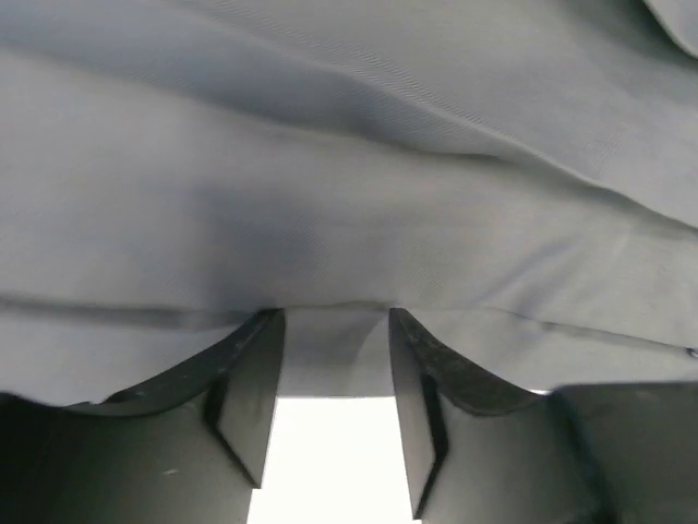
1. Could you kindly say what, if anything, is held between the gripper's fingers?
Nothing clearly gripped; the fingers are apart
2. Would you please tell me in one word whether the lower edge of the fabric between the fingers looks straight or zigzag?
Straight
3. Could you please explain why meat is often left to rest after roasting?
Resting helps the meat keep more of its juices when it is sliced.
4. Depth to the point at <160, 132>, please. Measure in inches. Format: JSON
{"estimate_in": 4.7}
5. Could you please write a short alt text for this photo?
A close-up of two dark gripper fingers in front of creased grey fabric, with a bright white area below.
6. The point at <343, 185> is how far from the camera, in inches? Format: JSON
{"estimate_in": 5.2}
